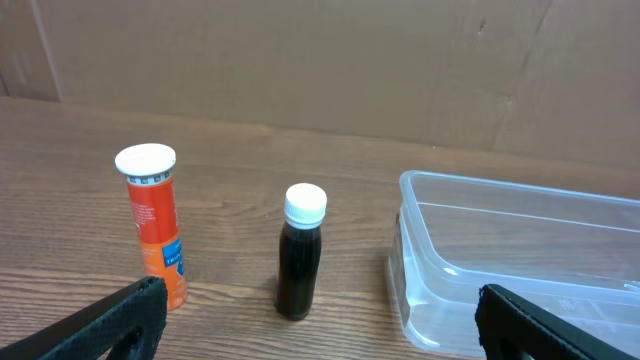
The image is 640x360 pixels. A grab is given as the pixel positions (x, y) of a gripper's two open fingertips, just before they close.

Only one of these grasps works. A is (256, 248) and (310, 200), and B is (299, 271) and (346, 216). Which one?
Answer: A

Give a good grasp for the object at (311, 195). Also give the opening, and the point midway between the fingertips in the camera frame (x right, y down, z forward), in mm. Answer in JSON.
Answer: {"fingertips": [[267, 228], [335, 234]], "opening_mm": 50, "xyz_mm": [-14, 37, 240]}

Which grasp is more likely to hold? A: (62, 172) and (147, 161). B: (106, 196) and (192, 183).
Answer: B

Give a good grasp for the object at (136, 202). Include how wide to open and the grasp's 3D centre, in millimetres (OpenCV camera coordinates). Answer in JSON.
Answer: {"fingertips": [[105, 203], [195, 189]], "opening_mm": 55, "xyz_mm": [-113, 10, 217]}

